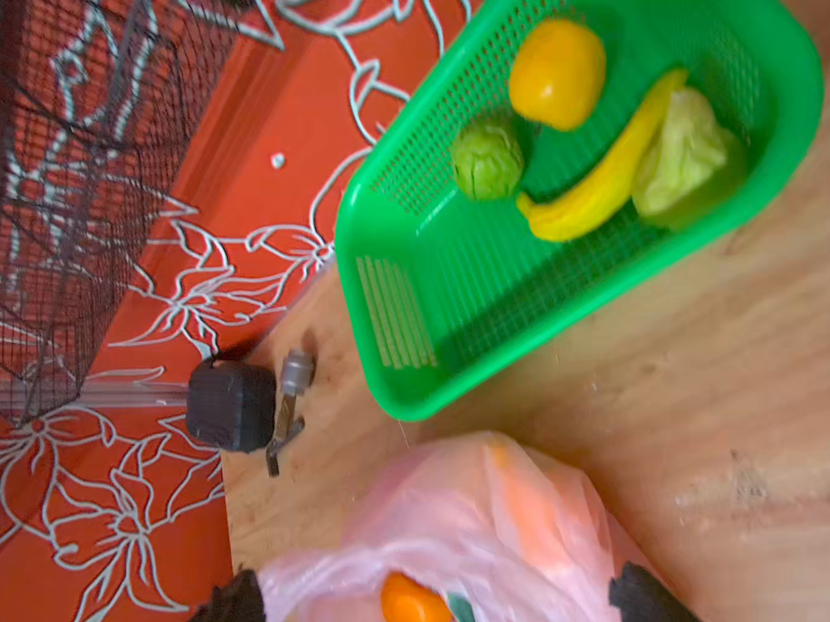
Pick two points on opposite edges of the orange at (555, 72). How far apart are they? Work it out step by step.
Physical span ≈ 7.3 cm
Edges: (516, 58), (601, 88)
Span in the image = sqrt((601 - 516)^2 + (88 - 58)^2) = 90 px
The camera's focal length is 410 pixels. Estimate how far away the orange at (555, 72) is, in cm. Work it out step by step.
Distance = focal length * physical span / span in the image = 410 * 7.3 / 90 = 33.3 cm
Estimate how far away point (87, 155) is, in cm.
42.4
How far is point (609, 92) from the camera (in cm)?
36.1
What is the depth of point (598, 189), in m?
0.330
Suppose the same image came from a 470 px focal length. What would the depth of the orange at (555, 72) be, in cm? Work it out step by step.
Distance = focal length * physical span / span in the image = 470 * 7.3 / 90 = 38.1 cm
